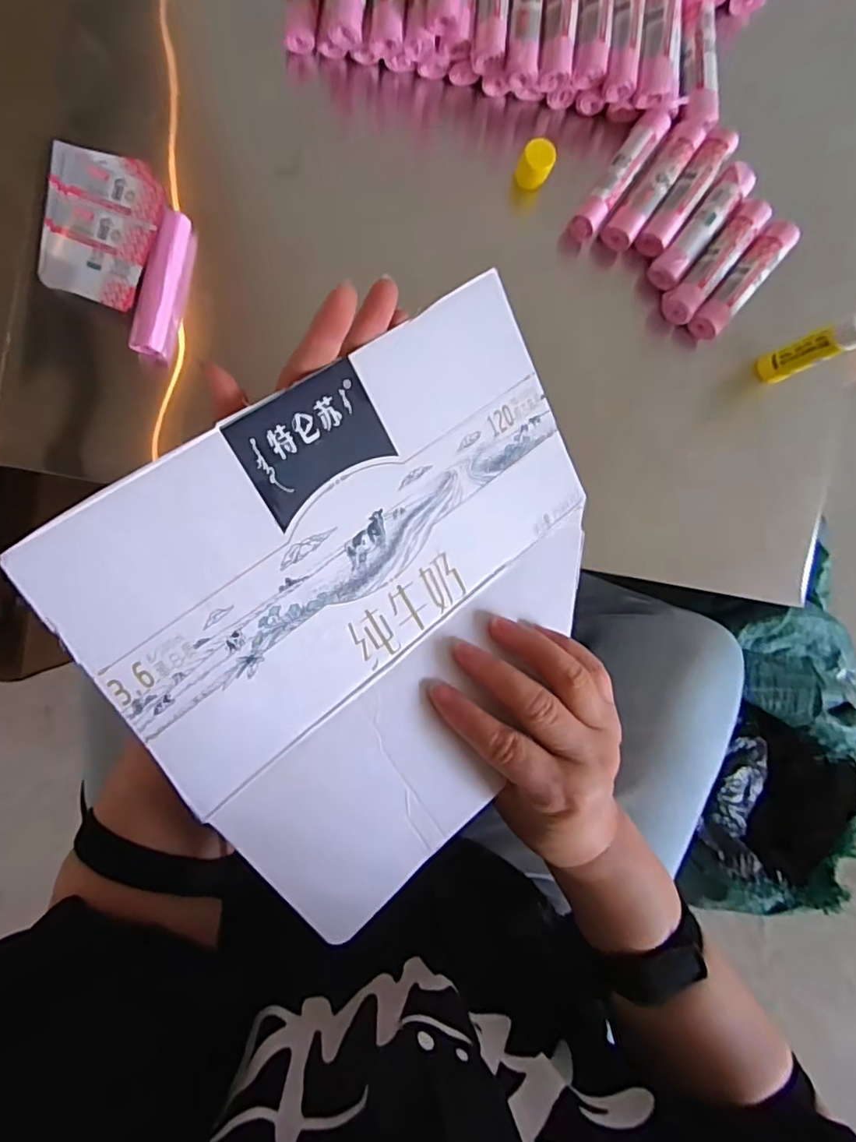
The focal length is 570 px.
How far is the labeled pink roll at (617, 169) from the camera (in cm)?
54.1
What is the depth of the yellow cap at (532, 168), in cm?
53.5
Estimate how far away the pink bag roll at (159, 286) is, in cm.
51.7
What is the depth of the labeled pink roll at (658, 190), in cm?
54.0
